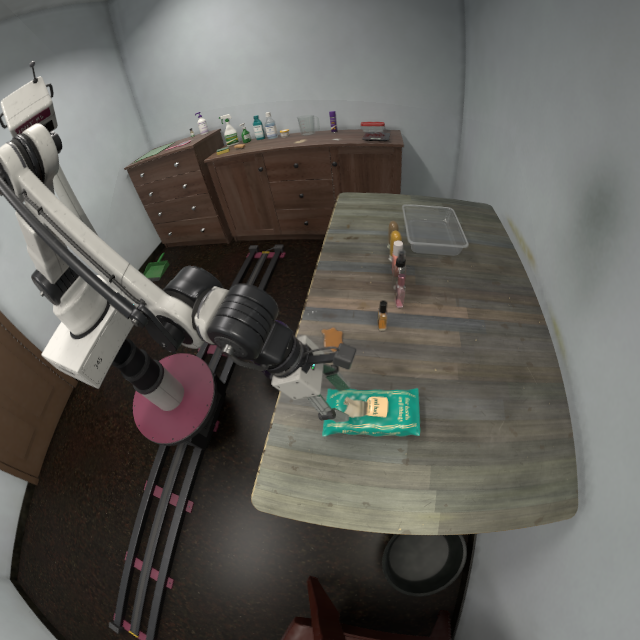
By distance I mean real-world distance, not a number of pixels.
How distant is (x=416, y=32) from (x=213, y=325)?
2162mm

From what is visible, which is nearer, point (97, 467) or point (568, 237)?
point (568, 237)

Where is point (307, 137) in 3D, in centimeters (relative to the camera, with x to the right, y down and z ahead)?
(-8.8, -128.5, 168.4)

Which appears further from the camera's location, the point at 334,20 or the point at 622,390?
the point at 334,20

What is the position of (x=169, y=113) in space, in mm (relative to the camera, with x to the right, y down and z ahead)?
(-1323, -1815, 1740)

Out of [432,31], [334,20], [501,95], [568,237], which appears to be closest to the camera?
[568,237]

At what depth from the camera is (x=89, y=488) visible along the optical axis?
1053mm

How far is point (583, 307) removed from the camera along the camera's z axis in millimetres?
481

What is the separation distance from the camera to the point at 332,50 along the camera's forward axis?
1279 mm

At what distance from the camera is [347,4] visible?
0.971 meters

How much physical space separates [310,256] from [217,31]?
199.5 centimetres

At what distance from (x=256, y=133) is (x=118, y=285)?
6.704 feet

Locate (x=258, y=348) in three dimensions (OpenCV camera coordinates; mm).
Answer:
(-73, 34, 326)

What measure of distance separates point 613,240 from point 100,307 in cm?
134.6

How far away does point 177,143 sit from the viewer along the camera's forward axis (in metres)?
1.817

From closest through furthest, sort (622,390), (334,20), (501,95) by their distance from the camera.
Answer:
(622,390) → (501,95) → (334,20)

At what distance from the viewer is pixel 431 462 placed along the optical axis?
46.7cm

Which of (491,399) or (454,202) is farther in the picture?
(454,202)

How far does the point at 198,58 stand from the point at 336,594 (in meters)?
3.358

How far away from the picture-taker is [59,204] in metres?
0.246

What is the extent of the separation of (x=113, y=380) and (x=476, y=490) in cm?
206.6

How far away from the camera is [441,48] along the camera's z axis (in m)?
1.101

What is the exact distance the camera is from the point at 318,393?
399 millimetres
